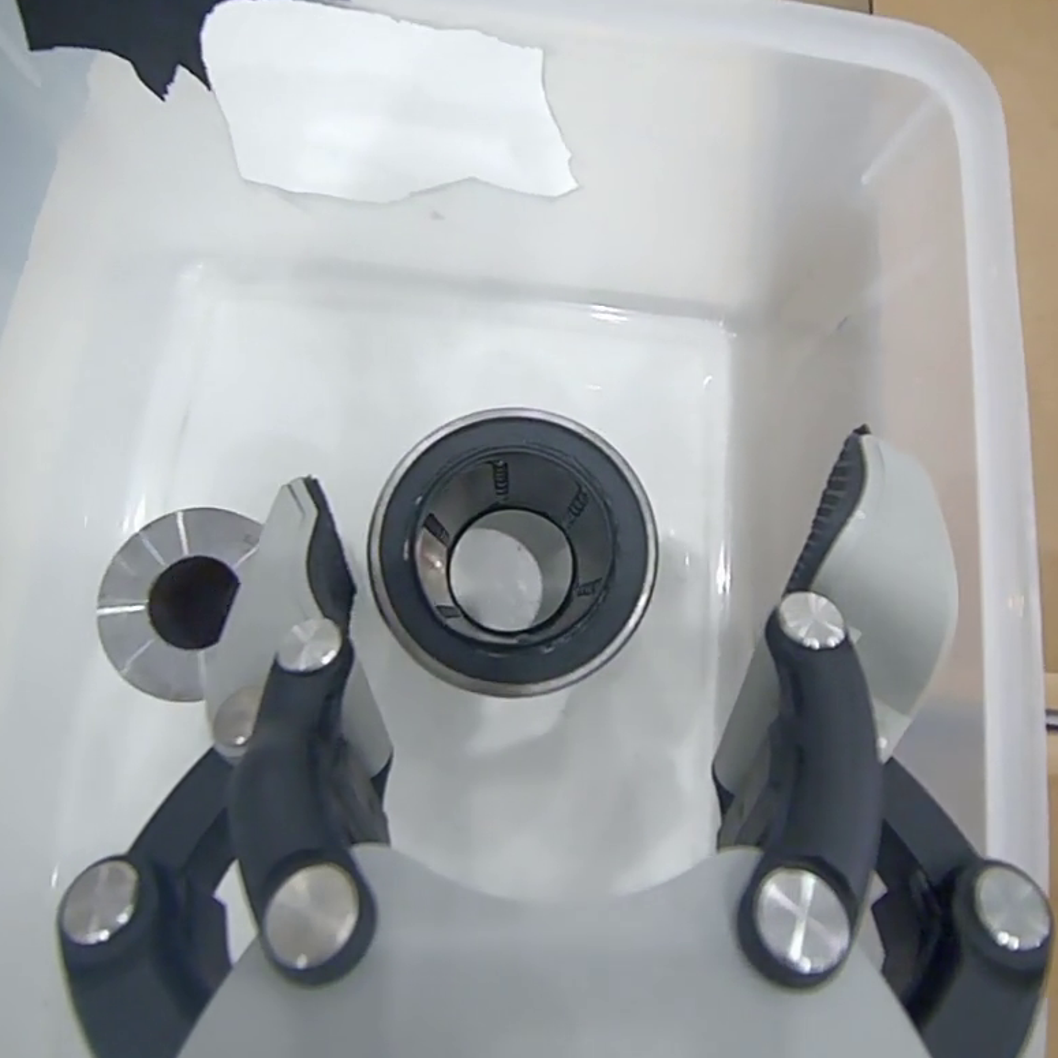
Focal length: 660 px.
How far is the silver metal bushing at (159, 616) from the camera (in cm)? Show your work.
Real span ≈ 3.6 cm
Endpoints: (135, 687), (198, 508)
Span in the image = √((198 − 135)² + (687 − 508)²) = 190 px
Depth = focal length × real span / span in the image = 660 × 3.6 / 190 = 12.5 cm
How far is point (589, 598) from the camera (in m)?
0.123
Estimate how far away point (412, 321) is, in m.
0.198
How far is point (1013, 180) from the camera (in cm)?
22.9
